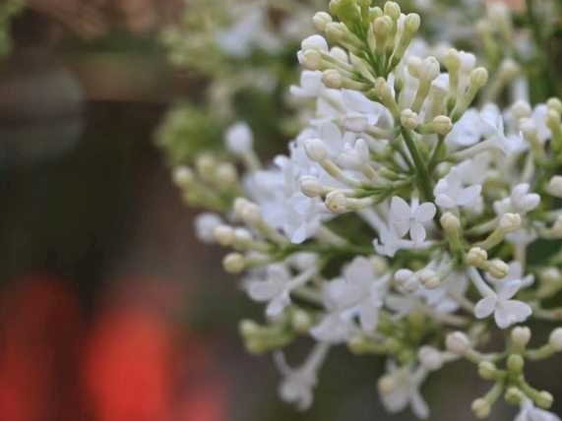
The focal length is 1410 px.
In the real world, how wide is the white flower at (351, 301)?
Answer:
12 millimetres.
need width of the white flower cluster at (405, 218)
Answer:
75 millimetres.
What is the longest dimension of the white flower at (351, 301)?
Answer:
18 millimetres.
